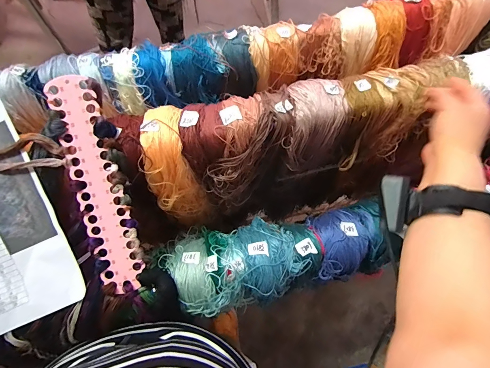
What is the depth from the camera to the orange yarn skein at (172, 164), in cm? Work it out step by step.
Edges: (153, 108), (188, 225)
True size parallel to the image plane: about 21.4 cm
Size in pixels = sqrt((188 - 153)^2 + (225 - 108)^2) = 122 px
Focal length: about 290 px
Depth = focal length * true size / size in pixels = 290 * 21.4 / 122 = 50.9 cm
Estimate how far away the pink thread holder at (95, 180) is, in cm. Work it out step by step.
Edges: (60, 76), (122, 293)
True size parallel to the image plane: about 30.2 cm
Size in pixels = sqrt((122 - 60)^2 + (293 - 76)^2) = 226 px
Depth = focal length * true size / size in pixels = 290 * 30.2 / 226 = 38.8 cm
